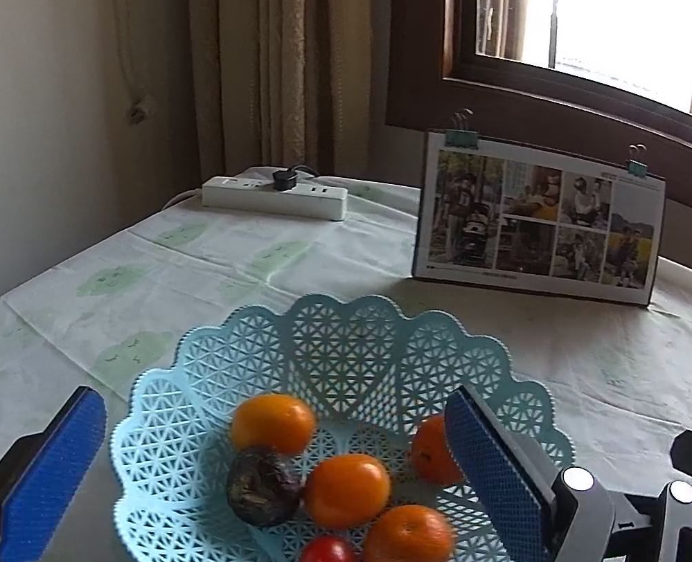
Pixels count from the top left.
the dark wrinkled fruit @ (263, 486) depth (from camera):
17.5 centimetres
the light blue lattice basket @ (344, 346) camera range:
27.3 centimetres
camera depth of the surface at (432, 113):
81.7 centimetres
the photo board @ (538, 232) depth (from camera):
39.9 centimetres
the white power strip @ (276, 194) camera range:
51.8 centimetres
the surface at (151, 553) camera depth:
12.7 centimetres
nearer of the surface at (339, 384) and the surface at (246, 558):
the surface at (246, 558)
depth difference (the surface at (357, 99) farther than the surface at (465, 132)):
39.4 centimetres
